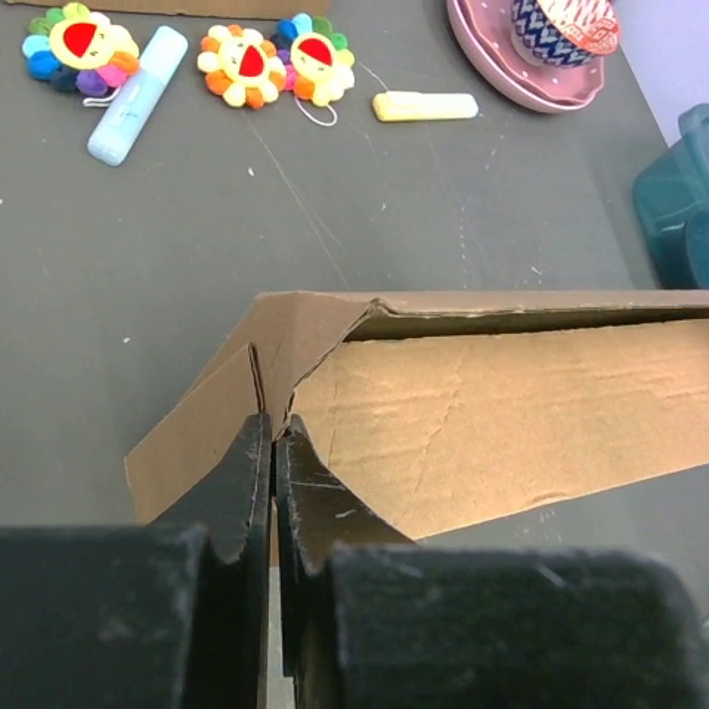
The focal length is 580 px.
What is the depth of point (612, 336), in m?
0.221
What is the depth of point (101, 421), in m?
0.312
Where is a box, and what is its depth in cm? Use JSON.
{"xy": [461, 409], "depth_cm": 17.9}
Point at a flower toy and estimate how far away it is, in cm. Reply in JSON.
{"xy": [74, 50], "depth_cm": 36.0}
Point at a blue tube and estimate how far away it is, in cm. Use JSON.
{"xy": [123, 121], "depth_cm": 36.1}
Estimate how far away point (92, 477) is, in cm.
30.1
